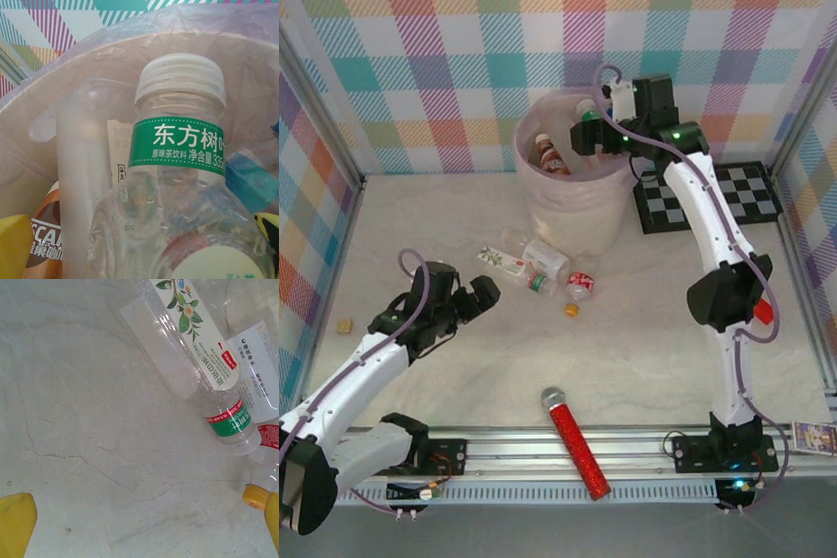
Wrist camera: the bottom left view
left or right for the white label at (262, 372)
Tell me briefly. -> Looks like right.
Distance from the jaw tips to the orange cap at (256, 496) along the approach axis, in millimeters? Tell me briefly. -> 119 mm more.
If I'm the end effector, what's the offset to the floral label at (192, 343) from my fingertips, in millimeters? Answer in a sentence. -> The fingertips need to go 37 mm right, 45 mm up and 131 mm forward.
how much do we shift the wrist sideways to center the fingers on the orange cap at (256, 496)
Report lengths in millimeters. Tell me briefly. -> Should be 118 mm right.
